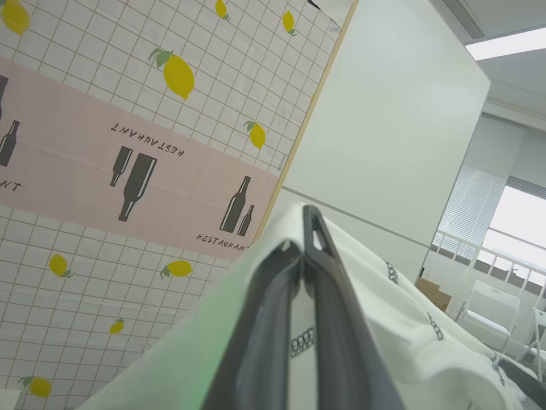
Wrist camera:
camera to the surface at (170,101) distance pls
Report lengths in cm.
The depth is 69.7 centimeters.
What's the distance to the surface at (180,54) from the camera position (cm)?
About 67.9 centimeters from the camera.
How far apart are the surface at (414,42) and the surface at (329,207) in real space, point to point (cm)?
The distance is about 85.9 centimeters.
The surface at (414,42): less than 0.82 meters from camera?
no
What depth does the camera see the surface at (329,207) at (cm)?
About 121.3 centimeters from the camera.
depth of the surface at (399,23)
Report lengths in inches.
45.2 inches or so.
